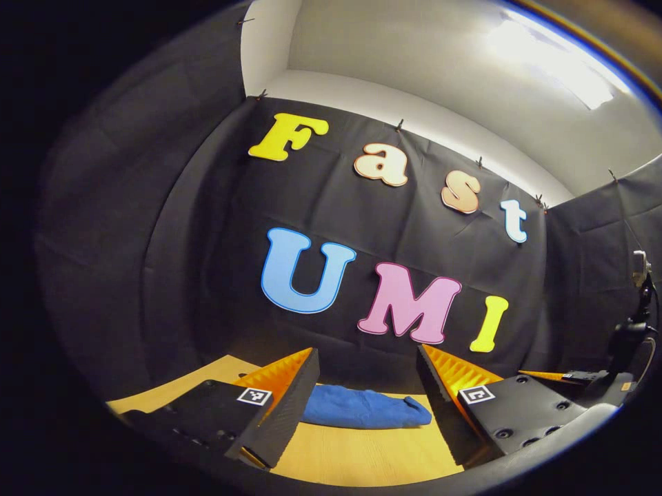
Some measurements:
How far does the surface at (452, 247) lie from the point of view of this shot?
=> 711 millimetres
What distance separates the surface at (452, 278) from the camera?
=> 686 millimetres
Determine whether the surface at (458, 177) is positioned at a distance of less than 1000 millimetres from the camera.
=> yes
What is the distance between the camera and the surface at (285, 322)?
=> 703 millimetres
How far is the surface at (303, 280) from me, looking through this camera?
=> 709 millimetres
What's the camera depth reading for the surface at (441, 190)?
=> 748 millimetres
